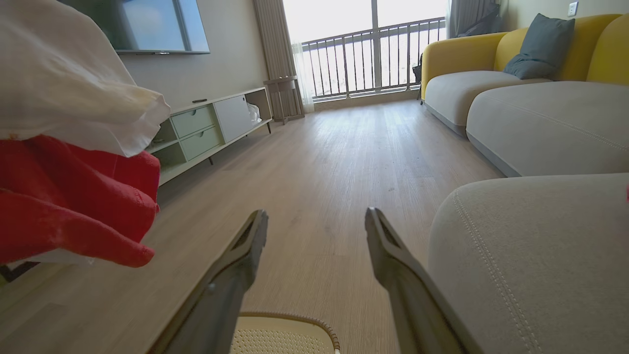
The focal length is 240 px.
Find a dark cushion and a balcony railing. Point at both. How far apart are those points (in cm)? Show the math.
Dark cushion: pixel (538, 60), depth ≈ 134.2 cm
Balcony railing: pixel (359, 62), depth ≈ 329.2 cm
Offset in the image plane ≈ 110.7 cm
Depth offset = 329.2 − 134.2 = 195.0 cm
Distance = √(offset in the image plane² + depth offset²) = √(110.7² + 195.0²) = 224.2 cm
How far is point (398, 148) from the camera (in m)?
1.63
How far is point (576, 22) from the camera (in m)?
1.17
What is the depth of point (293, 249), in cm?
88.8
